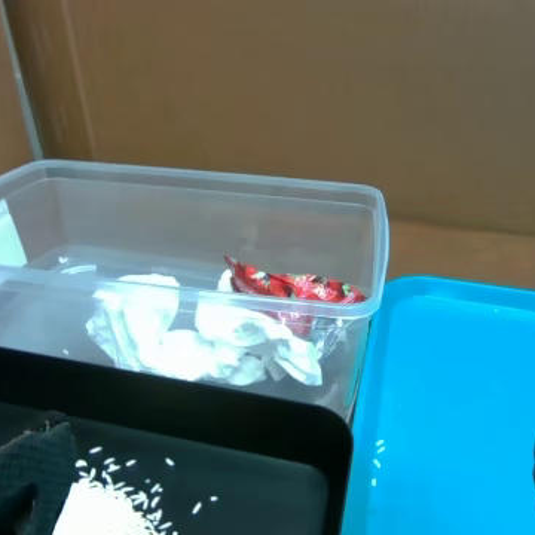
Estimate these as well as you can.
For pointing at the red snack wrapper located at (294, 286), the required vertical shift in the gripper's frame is down.
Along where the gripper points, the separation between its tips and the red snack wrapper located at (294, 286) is 9.2 inches.
